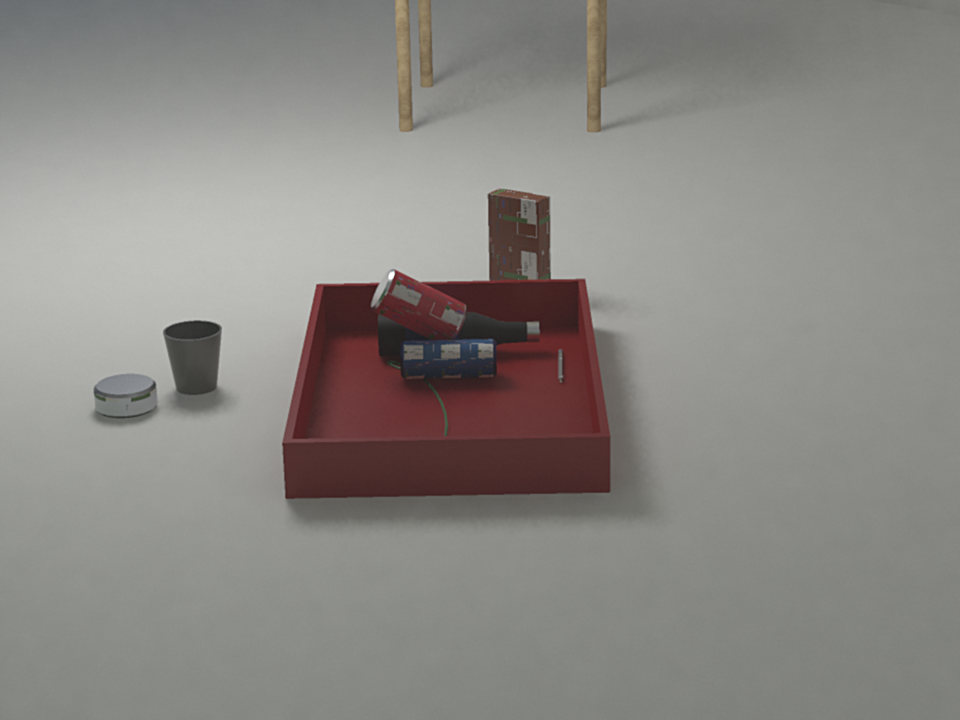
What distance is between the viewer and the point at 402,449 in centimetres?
254.5

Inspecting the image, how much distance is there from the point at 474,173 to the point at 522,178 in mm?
98

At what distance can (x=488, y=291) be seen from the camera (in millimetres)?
3096

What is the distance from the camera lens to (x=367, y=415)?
2.807 metres

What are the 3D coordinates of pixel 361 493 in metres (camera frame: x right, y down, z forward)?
(-0.146, 0.164, 2.566)

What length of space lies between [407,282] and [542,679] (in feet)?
2.946

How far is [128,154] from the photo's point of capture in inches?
161.21

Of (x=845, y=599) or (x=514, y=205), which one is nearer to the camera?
(x=845, y=599)

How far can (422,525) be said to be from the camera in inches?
98.03

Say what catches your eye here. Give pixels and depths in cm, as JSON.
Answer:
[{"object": "can", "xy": [418, 306], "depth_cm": 290.5}, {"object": "box", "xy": [519, 235], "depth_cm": 321.5}]

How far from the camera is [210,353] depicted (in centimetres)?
287.8

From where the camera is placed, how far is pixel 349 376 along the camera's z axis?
294.3 centimetres

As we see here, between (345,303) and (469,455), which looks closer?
(469,455)

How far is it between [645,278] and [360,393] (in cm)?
64.4

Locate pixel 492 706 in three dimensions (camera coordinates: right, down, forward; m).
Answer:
(0.013, 0.347, 2.093)

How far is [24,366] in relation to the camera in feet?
9.887

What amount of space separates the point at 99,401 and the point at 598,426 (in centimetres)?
69.9

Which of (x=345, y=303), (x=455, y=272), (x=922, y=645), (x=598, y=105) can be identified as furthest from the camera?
(x=598, y=105)
